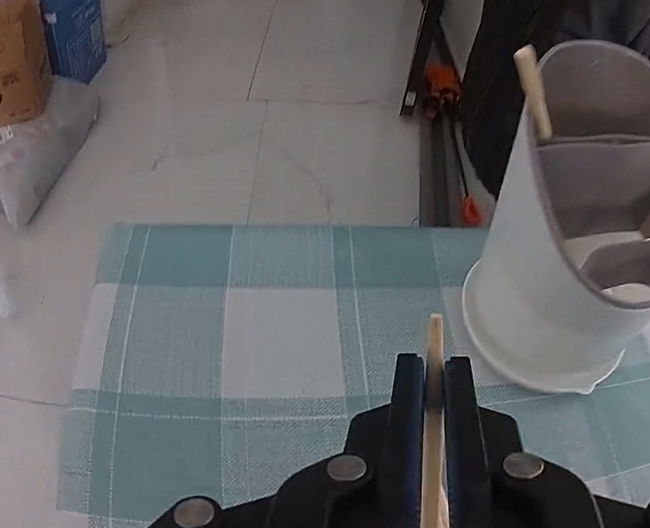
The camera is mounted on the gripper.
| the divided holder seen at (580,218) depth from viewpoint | 9.4 inches |
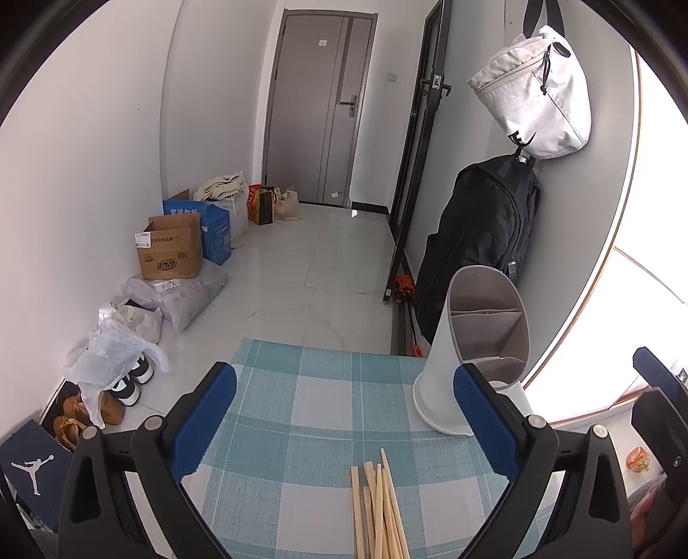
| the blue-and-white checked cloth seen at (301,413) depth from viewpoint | 11.3 inches |
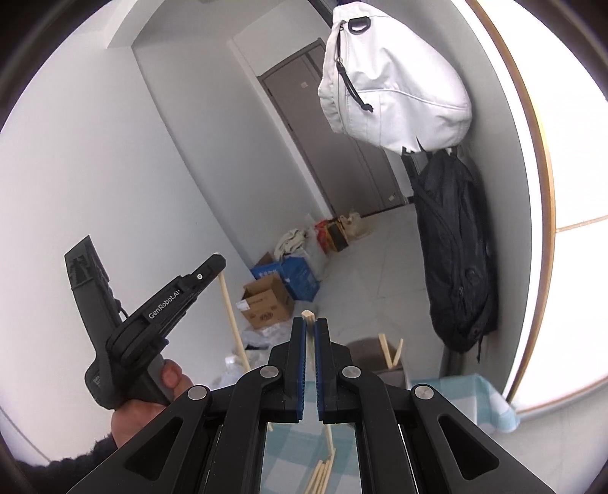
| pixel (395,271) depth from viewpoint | 56.4 inches |
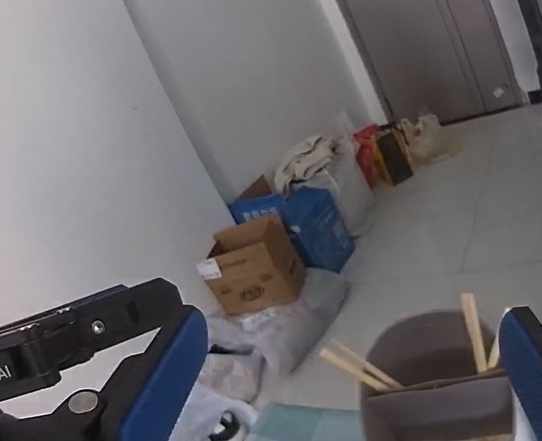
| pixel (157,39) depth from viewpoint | 56.8 inches |
